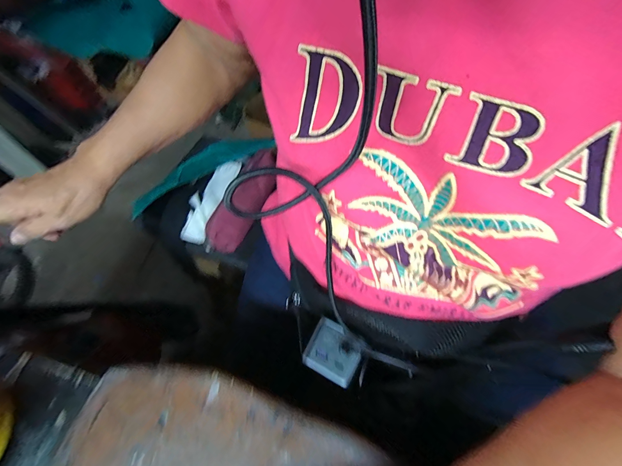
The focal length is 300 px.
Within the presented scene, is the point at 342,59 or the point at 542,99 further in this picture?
the point at 342,59

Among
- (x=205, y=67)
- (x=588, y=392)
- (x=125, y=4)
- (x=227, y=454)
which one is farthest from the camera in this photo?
(x=125, y=4)

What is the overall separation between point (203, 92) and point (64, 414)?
346 millimetres

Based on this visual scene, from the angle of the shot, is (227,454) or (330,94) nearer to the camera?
(330,94)

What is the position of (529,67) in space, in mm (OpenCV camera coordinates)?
(98, -74, 132)

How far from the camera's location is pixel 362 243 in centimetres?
23.5

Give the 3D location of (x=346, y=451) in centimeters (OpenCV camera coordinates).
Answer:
(2.6, 15.9, 21.5)

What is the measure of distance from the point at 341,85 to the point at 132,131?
26.5 centimetres

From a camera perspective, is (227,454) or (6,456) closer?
(227,454)

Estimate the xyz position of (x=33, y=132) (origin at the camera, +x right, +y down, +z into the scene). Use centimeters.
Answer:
(-131.0, -47.5, 140.6)

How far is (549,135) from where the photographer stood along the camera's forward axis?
0.466 feet

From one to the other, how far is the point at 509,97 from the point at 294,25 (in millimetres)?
117

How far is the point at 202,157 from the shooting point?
2.199 ft

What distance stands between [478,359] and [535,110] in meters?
0.217

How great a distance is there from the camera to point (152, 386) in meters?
0.244

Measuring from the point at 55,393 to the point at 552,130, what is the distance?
41.0 cm

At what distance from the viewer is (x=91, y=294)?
1.039 metres

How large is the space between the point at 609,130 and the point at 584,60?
0.034 meters

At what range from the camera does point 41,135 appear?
1431mm

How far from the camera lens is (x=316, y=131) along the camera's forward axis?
0.188 metres

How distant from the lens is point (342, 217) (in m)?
0.210

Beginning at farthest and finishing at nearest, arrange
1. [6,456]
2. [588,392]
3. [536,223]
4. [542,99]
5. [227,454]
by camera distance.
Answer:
[6,456] > [227,454] > [588,392] > [536,223] > [542,99]

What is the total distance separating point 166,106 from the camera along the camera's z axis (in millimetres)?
334
